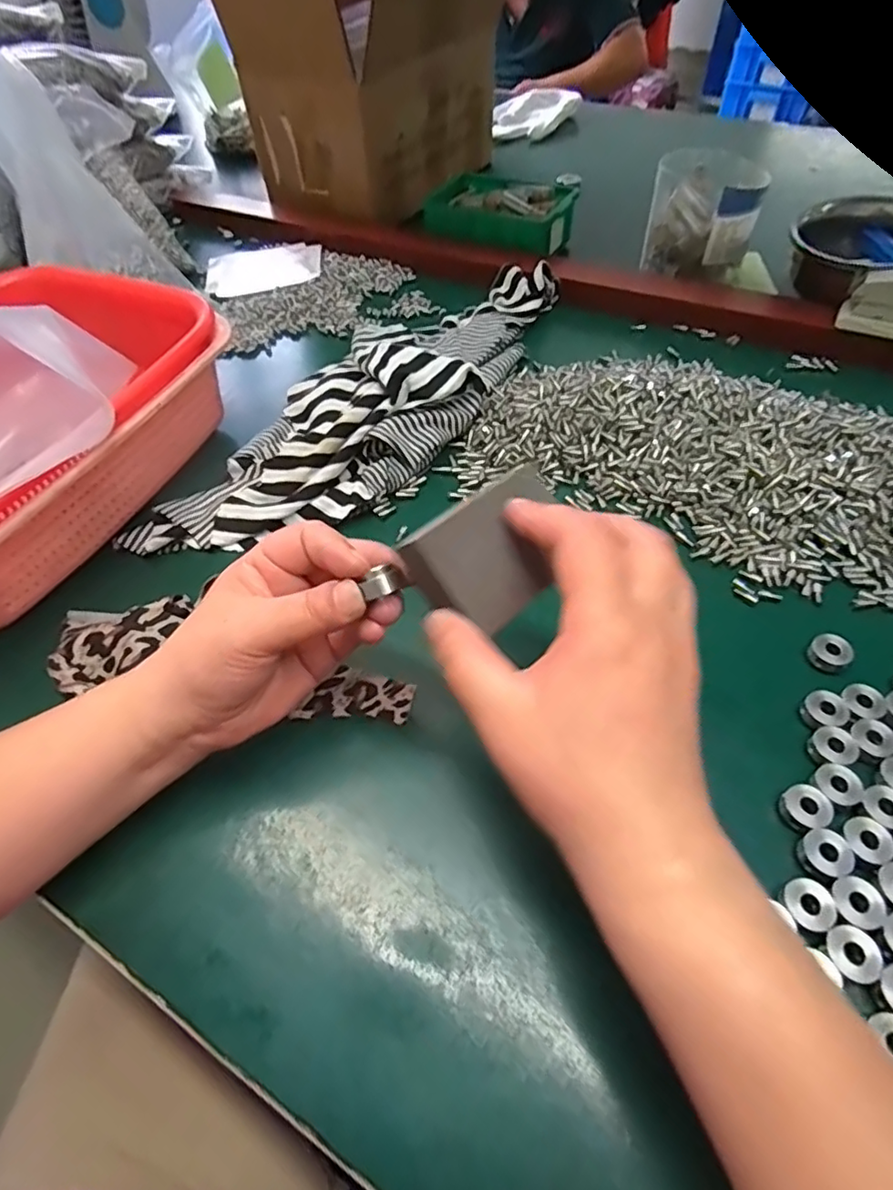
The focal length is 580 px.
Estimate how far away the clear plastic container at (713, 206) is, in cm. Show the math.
Endpoints: (718, 149), (695, 278)
Actual span: about 12.9 cm
Apparent span = sqrt((718 - 695)^2 + (278 - 149)^2) = 131 px
Depth = focal length * actual span / apparent span = 580 * 12.9 / 131 = 57.1 cm
